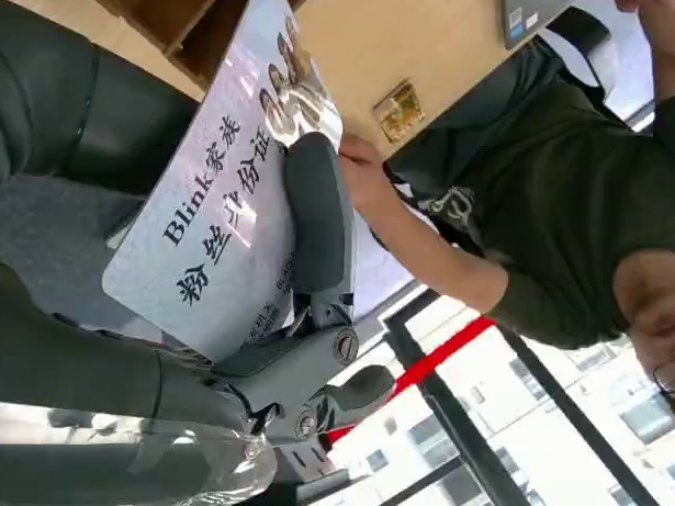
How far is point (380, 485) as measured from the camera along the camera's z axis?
11.154 ft

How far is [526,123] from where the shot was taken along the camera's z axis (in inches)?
36.20

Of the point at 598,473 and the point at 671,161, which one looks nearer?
the point at 671,161

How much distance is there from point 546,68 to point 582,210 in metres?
0.299

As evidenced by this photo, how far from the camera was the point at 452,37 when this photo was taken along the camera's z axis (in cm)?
53.6

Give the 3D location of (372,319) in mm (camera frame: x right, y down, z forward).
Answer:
(257, 506, 3605)

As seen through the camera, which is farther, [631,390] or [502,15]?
[631,390]

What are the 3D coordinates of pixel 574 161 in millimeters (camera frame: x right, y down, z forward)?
(416, -161, 859)

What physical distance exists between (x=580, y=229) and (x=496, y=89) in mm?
287

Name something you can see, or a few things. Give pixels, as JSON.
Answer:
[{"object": "card", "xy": [223, 202]}]

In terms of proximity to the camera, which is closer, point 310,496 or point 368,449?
point 310,496

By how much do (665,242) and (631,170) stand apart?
0.132 m

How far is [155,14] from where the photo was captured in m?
0.260

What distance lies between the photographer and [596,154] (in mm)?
843

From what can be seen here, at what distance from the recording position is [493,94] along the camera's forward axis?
0.875m

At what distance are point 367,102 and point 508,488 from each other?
3.069m

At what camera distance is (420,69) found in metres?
0.554

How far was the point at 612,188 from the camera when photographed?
81.7cm
